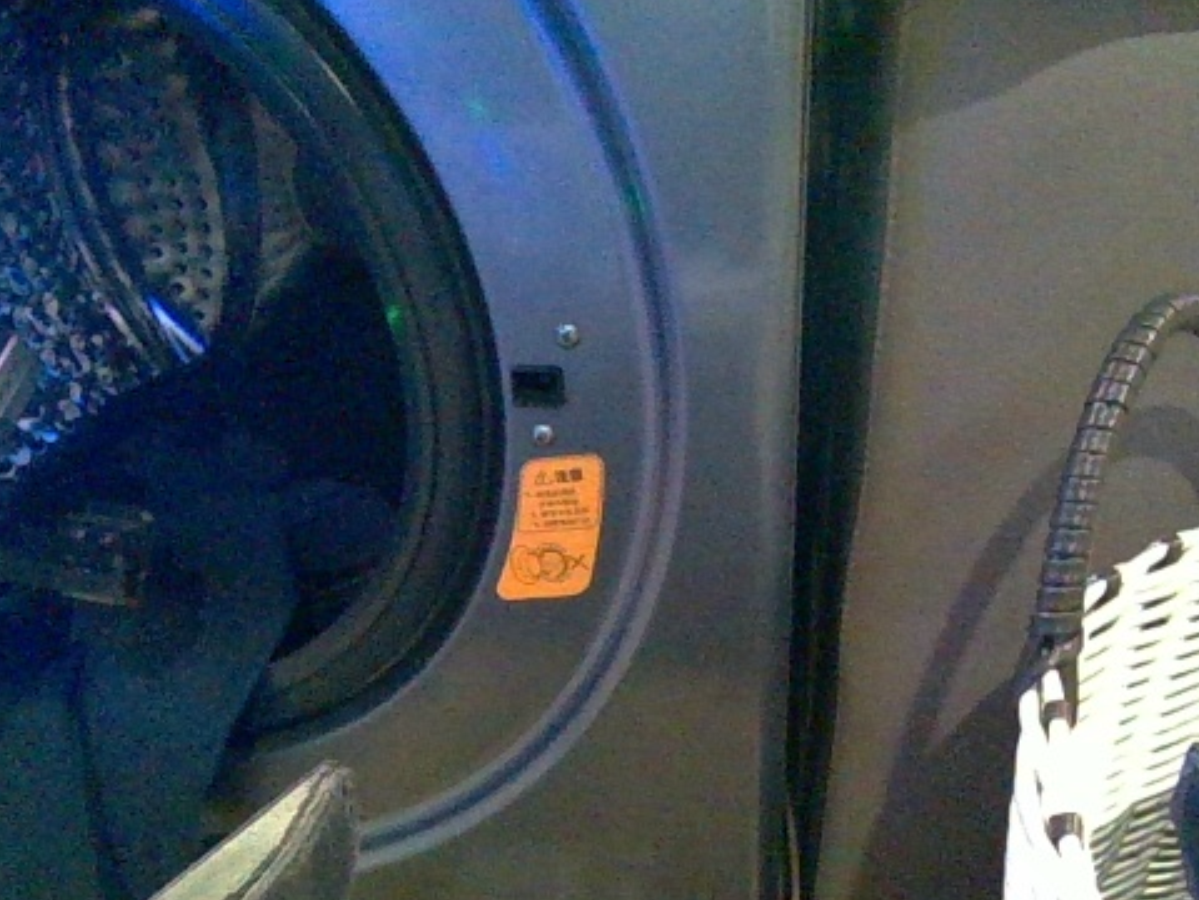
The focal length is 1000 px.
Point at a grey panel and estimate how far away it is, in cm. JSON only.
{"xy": [1037, 243], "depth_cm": 32.0}
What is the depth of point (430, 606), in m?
0.40
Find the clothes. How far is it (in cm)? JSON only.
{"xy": [98, 741], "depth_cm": 44.3}
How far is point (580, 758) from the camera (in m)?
0.43
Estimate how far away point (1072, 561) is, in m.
0.25
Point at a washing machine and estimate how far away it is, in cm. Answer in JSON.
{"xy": [660, 443], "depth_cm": 35.1}
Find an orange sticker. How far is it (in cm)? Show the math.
Pixel: (553, 528)
Edge pixels: (516, 520), (601, 537)
Apparent size = √((601 - 516)² + (537 - 520)²) = 87 px
Physical size ≈ 3.2 cm
Depth = focal length × physical size / apparent size = 1000 × 3.2 / 87 = 36.8 cm
